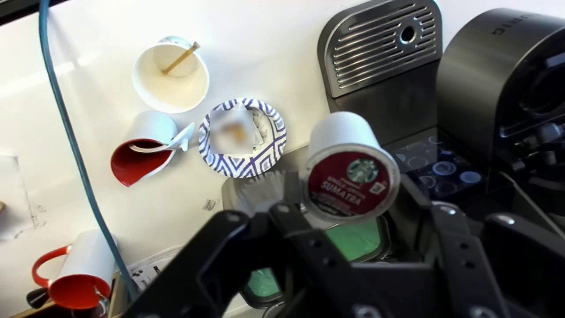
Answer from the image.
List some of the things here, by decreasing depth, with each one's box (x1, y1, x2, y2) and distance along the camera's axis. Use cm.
1. patterned paper bowl: [199, 98, 286, 178]; 59.5 cm
2. red and white cup: [32, 229, 114, 310]; 55.1 cm
3. white mug red handle: [32, 245, 71, 288]; 53.4 cm
4. red and white cup: [111, 110, 177, 187]; 46.3 cm
5. white paper cup: [132, 36, 209, 114]; 43.5 cm
6. black coffee maker: [437, 8, 565, 226]; 29.0 cm

